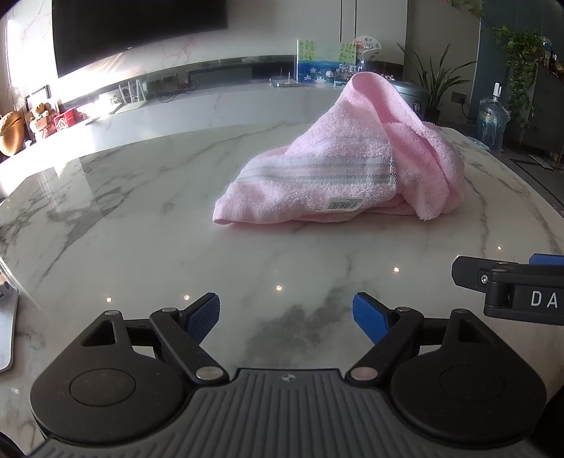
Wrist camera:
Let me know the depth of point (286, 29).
49.7 in
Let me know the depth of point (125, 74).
49.0 in
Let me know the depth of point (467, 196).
11.9 in
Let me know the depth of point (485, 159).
16.4 in
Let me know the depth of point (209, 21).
42.2 in
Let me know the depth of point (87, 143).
49.2 in
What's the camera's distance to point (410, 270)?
8.2 in
